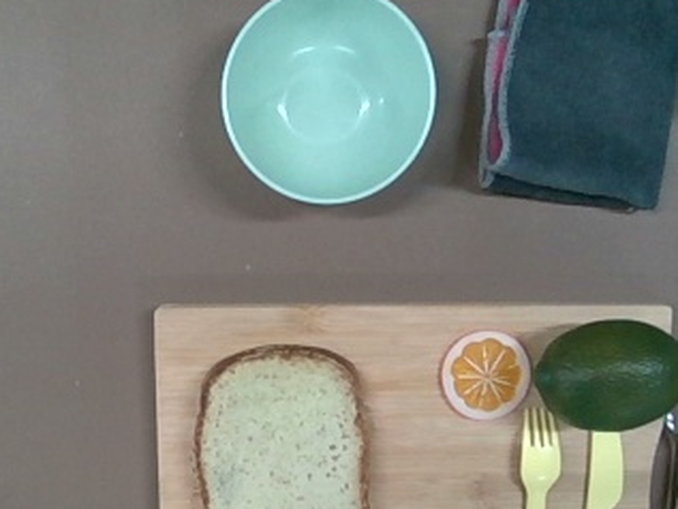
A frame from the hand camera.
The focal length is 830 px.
Which is wider in real life, the green bowl at pixel (330, 88) or the green fruit at pixel (610, 375)?
A. the green fruit
B. the green bowl
B
If the robot picked up the orange slice, would it need to carry it left or right to reach the green fruit at pixel (610, 375)?
A. left
B. right
B
Which way along the image's horizontal axis does the cloth at pixel (587, 39) need to go to meet the green bowl at pixel (330, 88)? Select left or right.
A. right
B. left
B
Determine if the green fruit at pixel (610, 375) sits right or left of the wooden cutting board at pixel (445, 471) in the picture.
A. left
B. right
B
